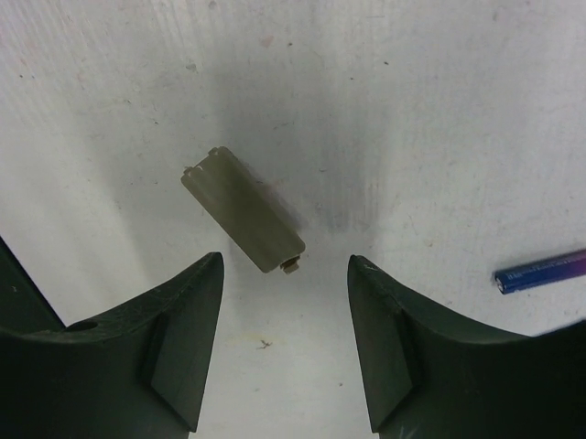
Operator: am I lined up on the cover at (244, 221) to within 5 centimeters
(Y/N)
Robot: Y
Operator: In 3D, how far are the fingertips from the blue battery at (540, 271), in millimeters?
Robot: 119 millimeters
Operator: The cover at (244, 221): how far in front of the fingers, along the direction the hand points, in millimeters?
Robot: 12 millimeters
